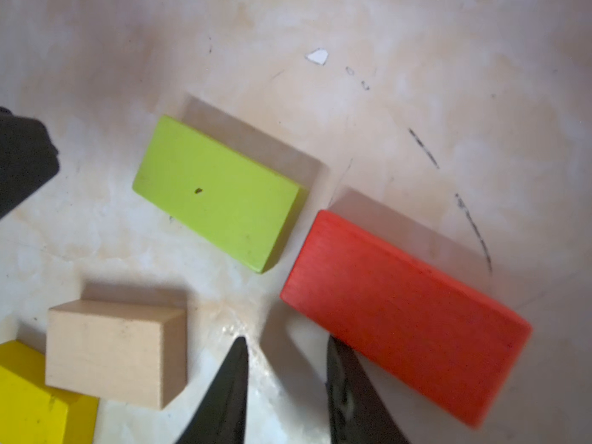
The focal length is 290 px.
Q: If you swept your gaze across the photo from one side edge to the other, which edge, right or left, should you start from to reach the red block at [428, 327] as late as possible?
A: Left.
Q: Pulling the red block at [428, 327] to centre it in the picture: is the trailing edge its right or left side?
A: Right.
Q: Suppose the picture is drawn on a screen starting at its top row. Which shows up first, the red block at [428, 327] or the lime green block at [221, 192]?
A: The lime green block.
